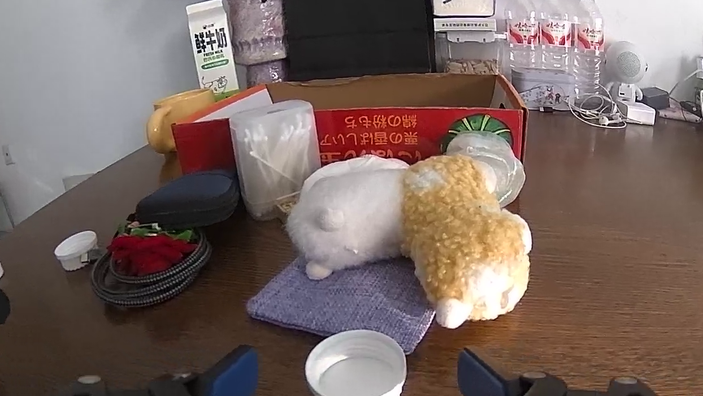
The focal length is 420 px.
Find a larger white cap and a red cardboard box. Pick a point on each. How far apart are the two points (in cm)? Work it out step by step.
Larger white cap: at (356, 373), depth: about 17.0 cm
Red cardboard box: at (406, 117), depth: about 31.9 cm
Gap in the image plane: about 16.1 cm
Depth gap = 31.9 - 17.0 = 14.9 cm
Distance = sqrt(gap in the image plane^2 + depth gap^2) = sqrt(16.1^2 + 14.9^2) = 21.9 cm
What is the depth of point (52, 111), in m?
1.04
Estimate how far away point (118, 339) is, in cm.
21.3
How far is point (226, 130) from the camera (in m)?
0.36
